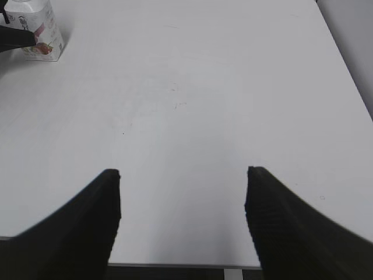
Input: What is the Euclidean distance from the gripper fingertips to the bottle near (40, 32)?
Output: The bottle near (40, 32) is 449 mm away.
